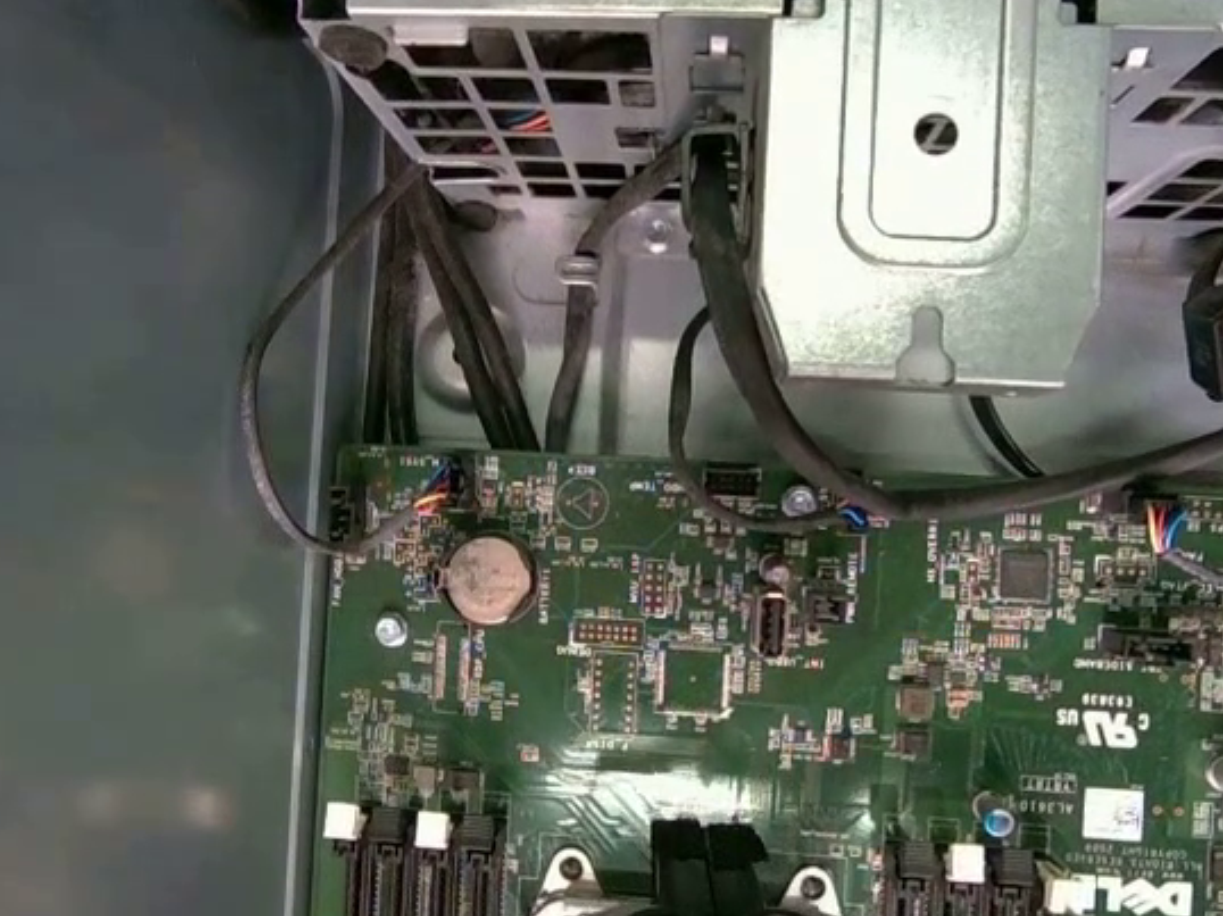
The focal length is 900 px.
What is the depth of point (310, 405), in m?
0.206
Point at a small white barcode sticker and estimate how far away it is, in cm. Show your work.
Position in the image: (1110, 814)
Edge pixels: (1084, 812), (1145, 817)
Size in the image = √((1145 − 1084)² + (817 − 812)²) = 61 px
Real size ≈ 1.4 cm
Depth = focal length × real size ÷ size in the image = 900 × 1.4 ÷ 61 = 20.7 cm
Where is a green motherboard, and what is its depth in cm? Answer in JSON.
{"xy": [594, 671], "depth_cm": 21.1}
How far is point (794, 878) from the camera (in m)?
0.205
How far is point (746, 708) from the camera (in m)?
0.208
